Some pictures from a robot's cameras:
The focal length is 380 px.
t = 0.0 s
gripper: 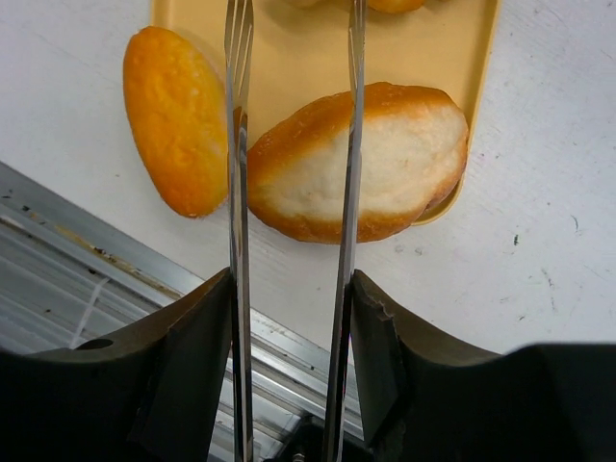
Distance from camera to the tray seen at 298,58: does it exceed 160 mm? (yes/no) Yes.
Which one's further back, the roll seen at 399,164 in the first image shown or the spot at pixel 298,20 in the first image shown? spot at pixel 298,20 in the first image shown
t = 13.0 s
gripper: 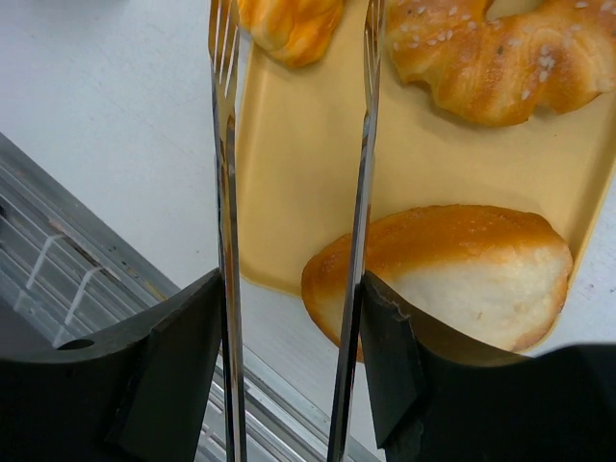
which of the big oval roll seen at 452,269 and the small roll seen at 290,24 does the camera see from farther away small roll
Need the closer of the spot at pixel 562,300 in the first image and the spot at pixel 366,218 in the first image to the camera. spot at pixel 366,218 in the first image
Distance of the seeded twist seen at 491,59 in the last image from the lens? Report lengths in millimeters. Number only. 182
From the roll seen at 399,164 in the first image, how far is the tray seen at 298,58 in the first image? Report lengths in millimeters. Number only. 111
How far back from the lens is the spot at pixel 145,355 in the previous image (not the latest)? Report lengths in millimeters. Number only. 68
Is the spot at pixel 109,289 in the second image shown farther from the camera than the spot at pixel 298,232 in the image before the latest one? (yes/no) Yes.
